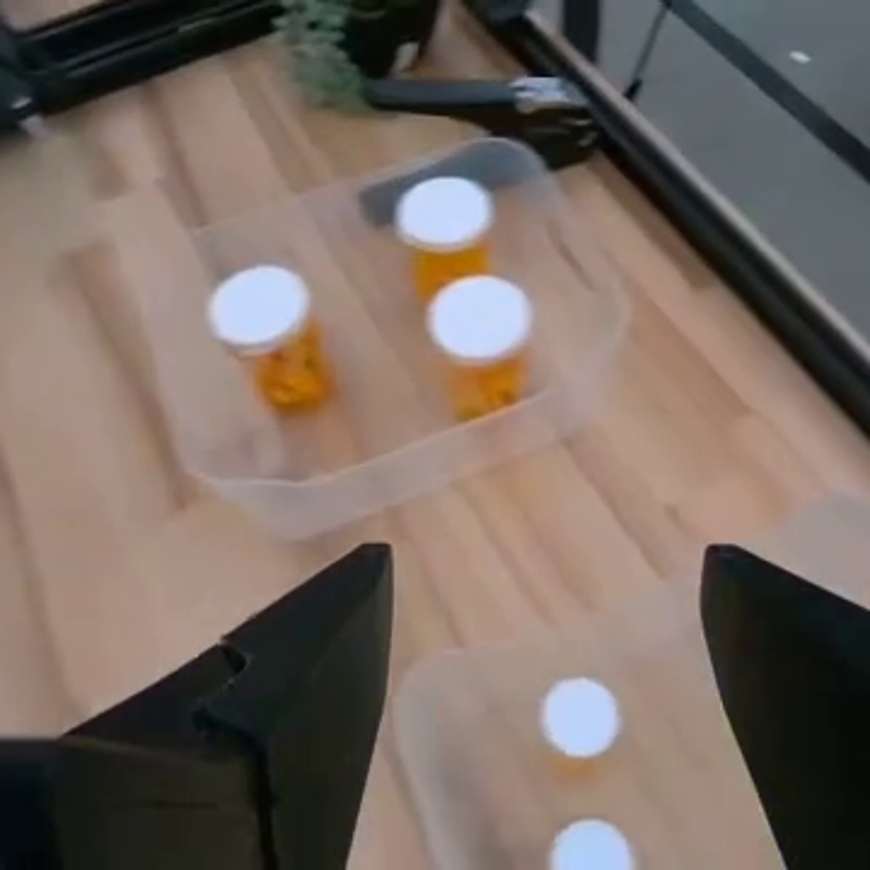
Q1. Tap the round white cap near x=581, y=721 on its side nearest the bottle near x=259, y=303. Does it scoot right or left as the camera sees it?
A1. right

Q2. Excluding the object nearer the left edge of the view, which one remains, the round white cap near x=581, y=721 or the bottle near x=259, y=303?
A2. the round white cap

